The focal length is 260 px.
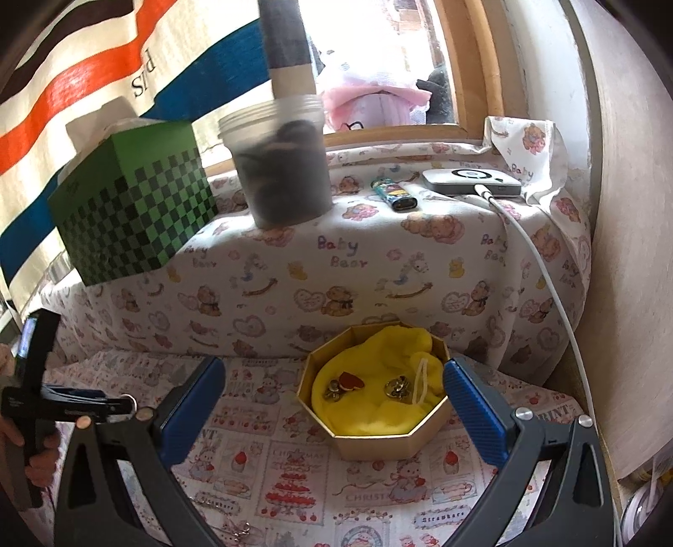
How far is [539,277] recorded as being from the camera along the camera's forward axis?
19.0 centimetres

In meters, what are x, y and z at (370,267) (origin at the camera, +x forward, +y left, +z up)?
(0.197, -0.028, 0.012)

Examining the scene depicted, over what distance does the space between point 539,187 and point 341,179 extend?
20.9cm

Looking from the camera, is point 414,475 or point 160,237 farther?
point 160,237

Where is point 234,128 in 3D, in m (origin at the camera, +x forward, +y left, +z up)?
(0.158, 0.076, 0.118)

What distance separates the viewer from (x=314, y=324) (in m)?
0.245

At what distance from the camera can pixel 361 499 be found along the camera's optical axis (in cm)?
13.5

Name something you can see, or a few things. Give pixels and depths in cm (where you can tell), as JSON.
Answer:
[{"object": "lighter", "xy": [396, 196], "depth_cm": 19.9}, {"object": "red heart", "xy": [351, 381], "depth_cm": 21.2}, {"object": "green checked box", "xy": [131, 211], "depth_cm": 16.0}, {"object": "plastic jar", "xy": [282, 177], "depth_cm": 18.8}, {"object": "wall", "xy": [622, 253]}, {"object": "cloth-covered ledge", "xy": [379, 261], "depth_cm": 19.3}]

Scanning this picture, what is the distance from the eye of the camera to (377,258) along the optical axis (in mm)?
192

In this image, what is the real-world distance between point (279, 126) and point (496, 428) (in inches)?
8.30

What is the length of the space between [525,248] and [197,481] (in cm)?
34.3

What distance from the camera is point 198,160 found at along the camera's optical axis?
9.84 inches

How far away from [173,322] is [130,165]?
0.187 m

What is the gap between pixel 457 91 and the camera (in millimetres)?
240

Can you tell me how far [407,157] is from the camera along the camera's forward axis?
0.828ft

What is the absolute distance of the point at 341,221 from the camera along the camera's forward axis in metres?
0.195

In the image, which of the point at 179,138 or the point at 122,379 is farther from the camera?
the point at 122,379

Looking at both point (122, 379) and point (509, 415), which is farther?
point (122, 379)
